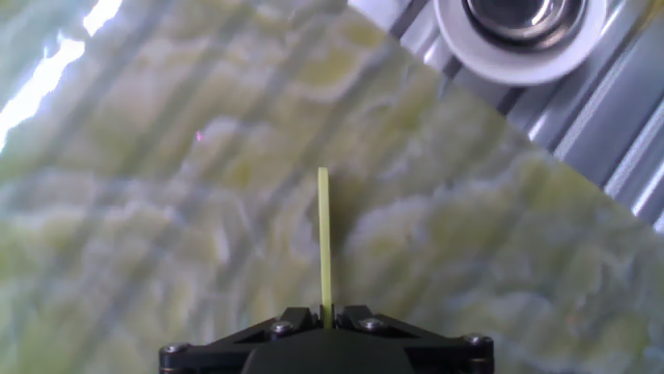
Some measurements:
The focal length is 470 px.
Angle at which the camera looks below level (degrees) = 87
